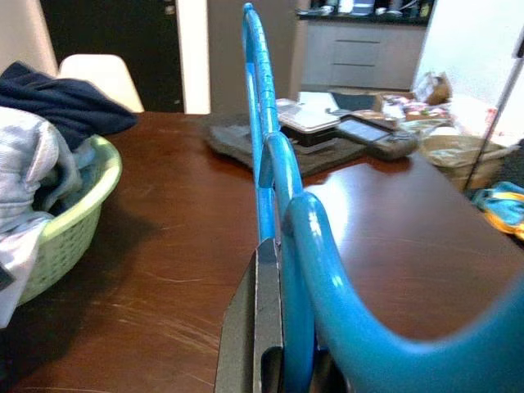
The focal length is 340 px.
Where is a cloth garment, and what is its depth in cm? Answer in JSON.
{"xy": [71, 104], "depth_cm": 29.8}
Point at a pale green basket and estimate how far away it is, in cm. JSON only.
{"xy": [66, 237], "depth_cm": 26.7}
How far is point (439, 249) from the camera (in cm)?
38.6
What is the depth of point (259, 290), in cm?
7.9
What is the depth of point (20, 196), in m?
0.22
